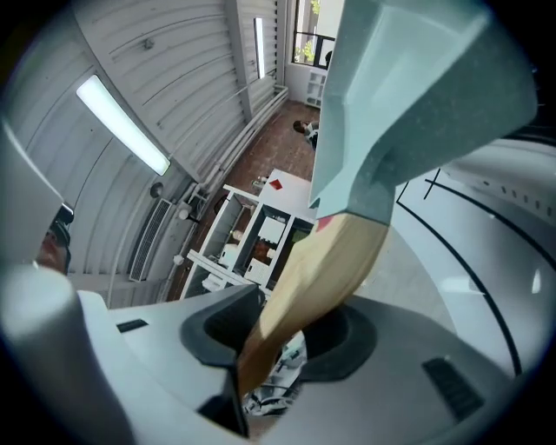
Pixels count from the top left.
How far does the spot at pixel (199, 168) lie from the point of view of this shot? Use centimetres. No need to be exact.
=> The depth is 213cm.
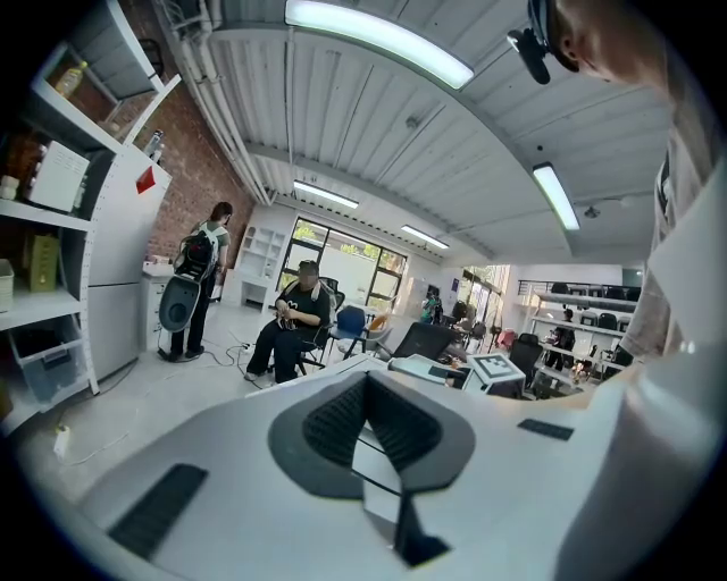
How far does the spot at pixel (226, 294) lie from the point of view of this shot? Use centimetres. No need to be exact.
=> The depth is 302cm.
